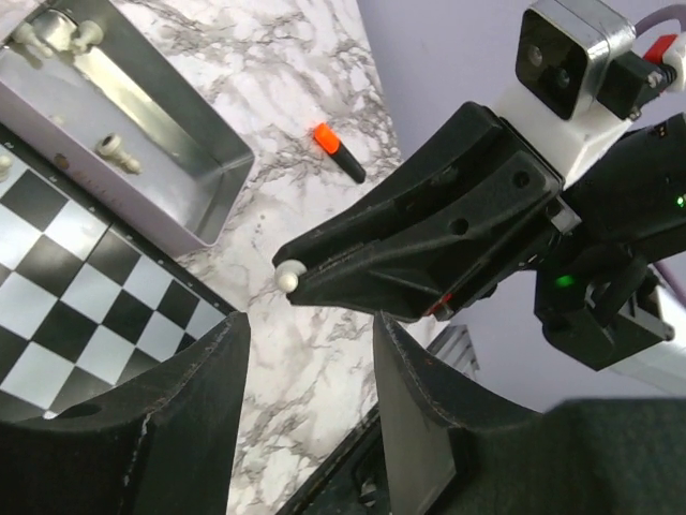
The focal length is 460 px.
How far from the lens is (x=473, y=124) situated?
0.223m

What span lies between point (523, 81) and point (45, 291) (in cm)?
31.1

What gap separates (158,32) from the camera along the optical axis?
0.429 m

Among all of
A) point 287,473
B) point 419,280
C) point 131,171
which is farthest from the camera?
point 287,473

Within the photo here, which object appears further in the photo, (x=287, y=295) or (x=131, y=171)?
(x=131, y=171)

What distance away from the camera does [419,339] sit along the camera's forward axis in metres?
0.730

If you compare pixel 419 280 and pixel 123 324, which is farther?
pixel 123 324

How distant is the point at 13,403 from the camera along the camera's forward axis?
27.2cm

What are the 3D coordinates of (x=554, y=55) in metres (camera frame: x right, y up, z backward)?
(0.091, 0.087, -0.201)

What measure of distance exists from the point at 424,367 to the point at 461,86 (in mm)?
732

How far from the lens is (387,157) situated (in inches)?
29.72

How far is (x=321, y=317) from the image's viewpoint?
0.548 m

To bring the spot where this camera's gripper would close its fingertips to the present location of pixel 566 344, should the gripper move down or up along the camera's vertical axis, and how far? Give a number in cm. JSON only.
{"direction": "down", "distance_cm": 3.7}

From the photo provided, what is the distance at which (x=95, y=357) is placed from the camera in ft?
1.037

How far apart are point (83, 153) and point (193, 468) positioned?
0.945 ft

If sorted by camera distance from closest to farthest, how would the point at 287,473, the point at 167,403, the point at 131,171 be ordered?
the point at 167,403 → the point at 131,171 → the point at 287,473

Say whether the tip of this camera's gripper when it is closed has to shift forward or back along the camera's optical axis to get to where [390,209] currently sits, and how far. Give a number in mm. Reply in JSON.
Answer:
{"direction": "forward", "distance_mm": 78}

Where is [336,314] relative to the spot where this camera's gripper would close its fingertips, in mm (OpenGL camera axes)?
(2, -50, -423)

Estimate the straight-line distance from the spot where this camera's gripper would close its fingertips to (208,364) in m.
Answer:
0.055

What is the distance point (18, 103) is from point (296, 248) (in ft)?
0.687

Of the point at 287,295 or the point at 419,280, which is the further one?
the point at 419,280

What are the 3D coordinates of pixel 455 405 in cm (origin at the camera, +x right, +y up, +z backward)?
(1.8, -2.4, -7.5)

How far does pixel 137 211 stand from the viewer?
348mm

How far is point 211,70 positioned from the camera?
1.557 ft

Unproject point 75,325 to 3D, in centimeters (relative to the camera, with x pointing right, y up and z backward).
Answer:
(-18.2, -4.6, -30.9)

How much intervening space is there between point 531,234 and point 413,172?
0.064 metres

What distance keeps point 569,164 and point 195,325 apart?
0.302m
